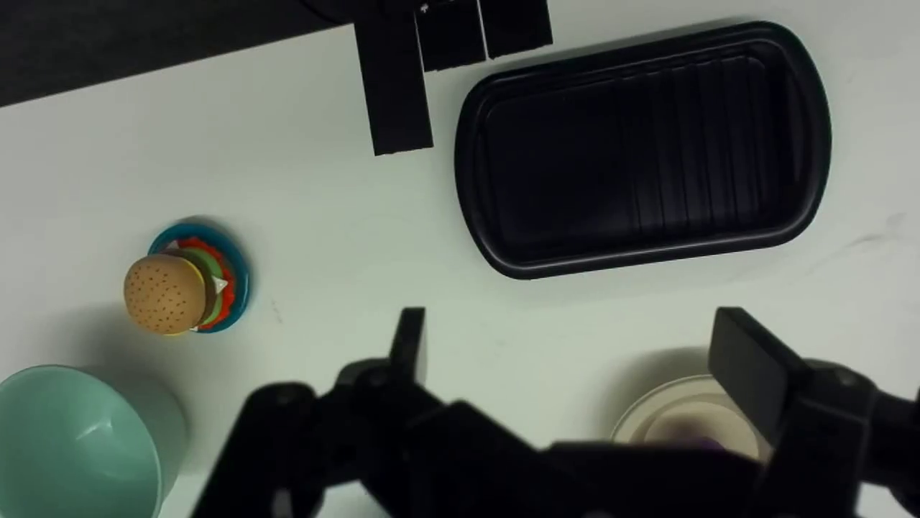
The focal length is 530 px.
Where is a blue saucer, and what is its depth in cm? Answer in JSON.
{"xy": [238, 276], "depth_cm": 45.4}
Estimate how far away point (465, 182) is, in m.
0.40
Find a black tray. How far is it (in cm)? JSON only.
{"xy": [553, 180], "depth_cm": 40.4}
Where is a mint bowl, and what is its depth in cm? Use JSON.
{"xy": [64, 445], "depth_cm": 47.1}
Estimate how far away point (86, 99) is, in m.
0.46
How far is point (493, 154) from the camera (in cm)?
40.7
